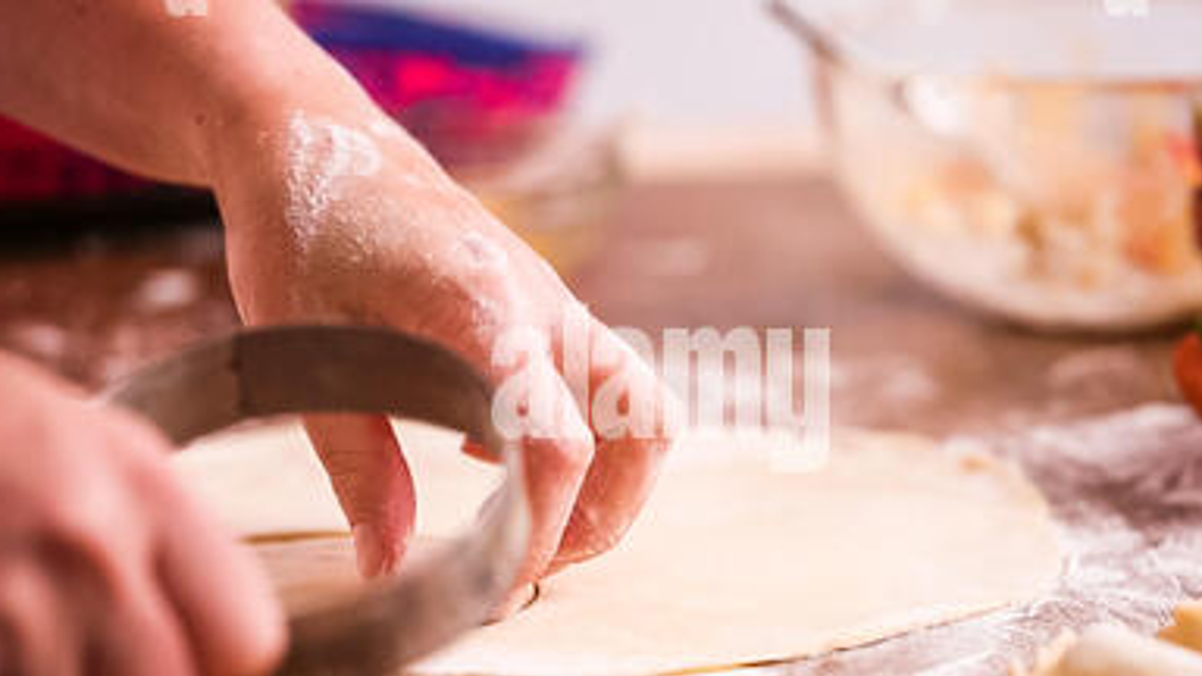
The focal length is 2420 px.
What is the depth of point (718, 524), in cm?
84.1
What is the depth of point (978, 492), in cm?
86.9
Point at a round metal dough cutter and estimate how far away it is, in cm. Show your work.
Pixel: (352, 389)
Edge pixels: (255, 330), (452, 636)
Span in pixels = sqrt((452 - 255)**2 + (636 - 330)**2) = 364 px
True span ~ 9.5 cm
Distance from the camera = focal length * true span / span in pixels = 2420 * 9.5 / 364 = 63.2 cm
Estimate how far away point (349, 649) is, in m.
0.565
